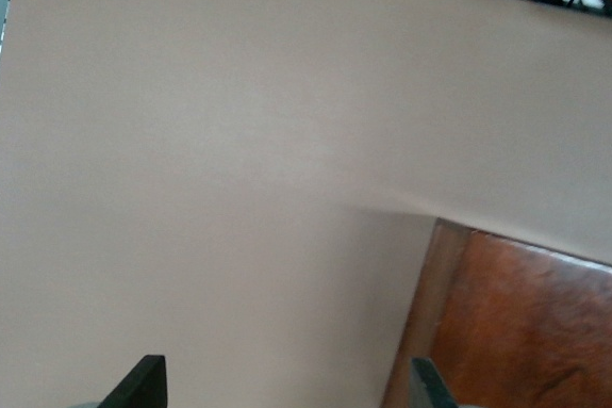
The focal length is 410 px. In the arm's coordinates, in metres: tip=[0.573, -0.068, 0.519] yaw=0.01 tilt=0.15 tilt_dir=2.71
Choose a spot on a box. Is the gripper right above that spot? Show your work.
Box: at (545, 358)
Spot straight below the gripper: (351, 252)
Gap right in the image ≈ 0.221 m
Gap up in the image ≈ -0.095 m
Image right, in the arm's axes = (cos(yaw), sin(yaw)) = (cos(0.01), sin(0.01)) = (1.000, 0.010)
Image up, in the arm's axes = (-sin(yaw), cos(yaw)) = (-0.010, 1.000)
Move = gap right · image right + gap up · image up = 0.221 · (1.000, 0.010) + (-0.095) · (-0.010, 1.000) = (0.222, -0.093) m
Target = tip + move = (0.573, -0.068) + (0.222, -0.093) = (0.795, -0.161) m
Distance to move = √(0.222² + (-0.093)²) = 0.241 m
Lined up (within 0.02 m)? 0.241 ≥ 0.02, so no
